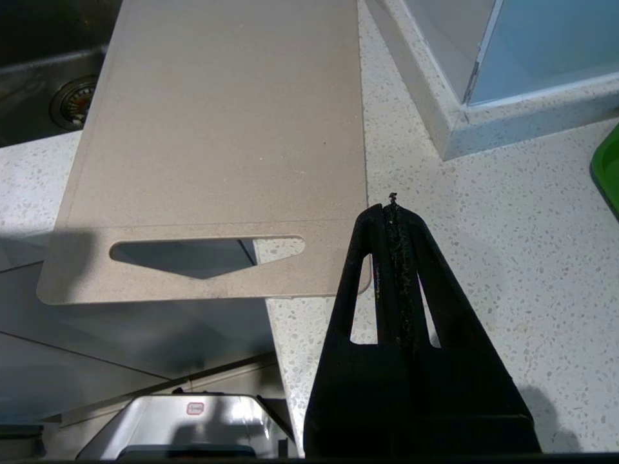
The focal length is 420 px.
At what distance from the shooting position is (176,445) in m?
0.86

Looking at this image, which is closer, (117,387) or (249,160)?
(249,160)

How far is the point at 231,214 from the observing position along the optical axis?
1.168 feet

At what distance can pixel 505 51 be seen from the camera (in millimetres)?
282

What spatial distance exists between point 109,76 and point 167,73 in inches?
2.32

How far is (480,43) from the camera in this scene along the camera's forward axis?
0.905 feet

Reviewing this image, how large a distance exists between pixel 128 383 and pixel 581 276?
0.97 meters

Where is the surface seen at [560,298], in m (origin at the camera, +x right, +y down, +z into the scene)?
(0.194, 0.052, 0.302)

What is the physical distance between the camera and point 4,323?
1.746ft

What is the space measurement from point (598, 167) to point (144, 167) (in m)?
0.40

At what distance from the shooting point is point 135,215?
364 millimetres

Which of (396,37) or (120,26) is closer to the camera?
(396,37)

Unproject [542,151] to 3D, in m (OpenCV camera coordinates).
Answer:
(0.212, -0.073, 0.359)

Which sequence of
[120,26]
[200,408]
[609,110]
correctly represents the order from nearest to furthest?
[609,110] → [120,26] → [200,408]

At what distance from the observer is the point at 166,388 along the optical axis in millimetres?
1105

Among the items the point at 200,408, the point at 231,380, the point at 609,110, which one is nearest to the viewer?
the point at 609,110

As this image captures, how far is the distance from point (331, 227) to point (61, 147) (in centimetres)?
26.6

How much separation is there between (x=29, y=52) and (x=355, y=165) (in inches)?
25.95

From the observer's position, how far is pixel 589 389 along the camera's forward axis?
0.27m

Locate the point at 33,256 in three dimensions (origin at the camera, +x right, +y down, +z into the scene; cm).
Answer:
(-23.9, 2.2, 37.9)

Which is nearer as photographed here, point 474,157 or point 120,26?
point 474,157

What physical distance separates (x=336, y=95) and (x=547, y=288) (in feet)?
0.84

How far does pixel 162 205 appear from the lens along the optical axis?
0.37 m
